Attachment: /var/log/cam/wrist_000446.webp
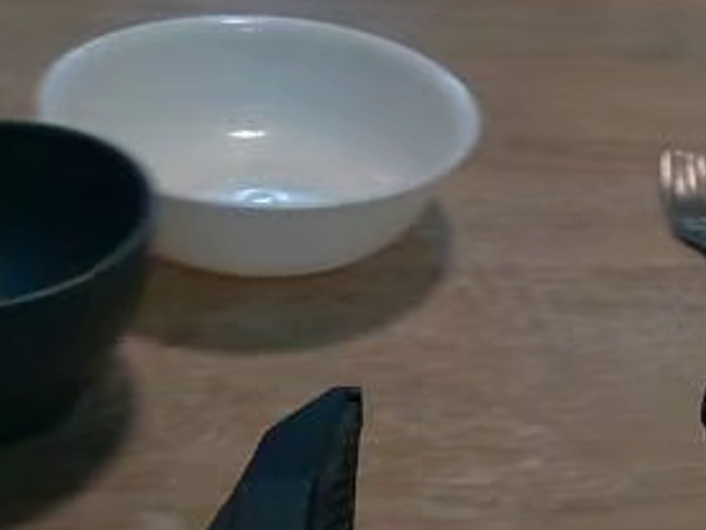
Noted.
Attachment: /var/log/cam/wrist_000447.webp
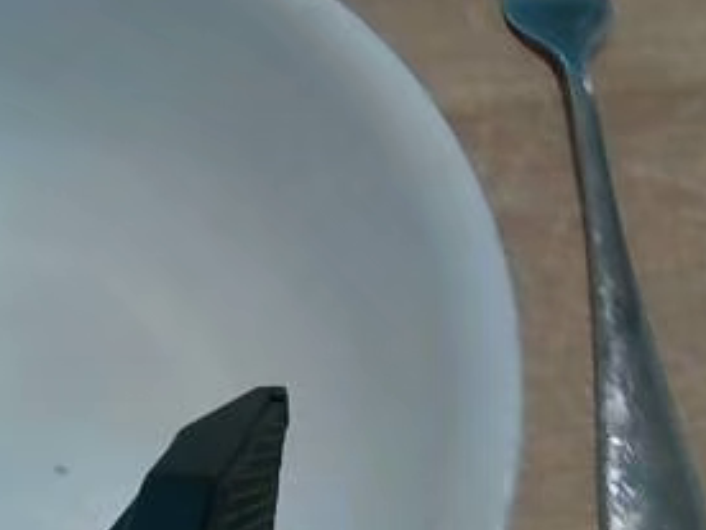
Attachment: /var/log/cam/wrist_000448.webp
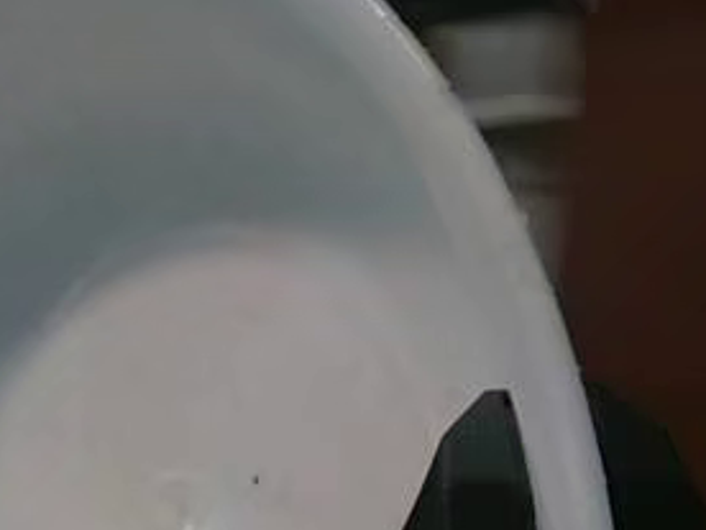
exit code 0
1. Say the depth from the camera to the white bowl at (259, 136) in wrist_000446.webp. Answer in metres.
0.427 meters
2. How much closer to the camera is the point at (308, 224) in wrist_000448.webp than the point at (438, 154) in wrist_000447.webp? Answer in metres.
0.025 meters
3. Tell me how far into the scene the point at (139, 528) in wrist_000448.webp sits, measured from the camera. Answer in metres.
0.137 meters
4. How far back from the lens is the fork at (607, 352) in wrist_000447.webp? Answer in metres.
0.162 meters
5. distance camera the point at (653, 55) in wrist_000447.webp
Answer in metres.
0.200 meters
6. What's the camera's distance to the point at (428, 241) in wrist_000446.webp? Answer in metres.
0.405 meters
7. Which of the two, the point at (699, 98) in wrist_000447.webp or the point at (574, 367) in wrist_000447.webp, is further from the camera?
the point at (699, 98) in wrist_000447.webp
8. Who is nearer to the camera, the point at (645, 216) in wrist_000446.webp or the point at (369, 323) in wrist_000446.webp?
the point at (369, 323) in wrist_000446.webp
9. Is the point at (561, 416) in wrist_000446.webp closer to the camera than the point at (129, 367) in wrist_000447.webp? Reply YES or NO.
NO
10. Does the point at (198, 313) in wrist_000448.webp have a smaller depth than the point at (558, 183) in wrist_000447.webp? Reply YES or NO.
YES
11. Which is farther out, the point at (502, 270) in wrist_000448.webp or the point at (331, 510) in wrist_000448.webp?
the point at (331, 510) in wrist_000448.webp
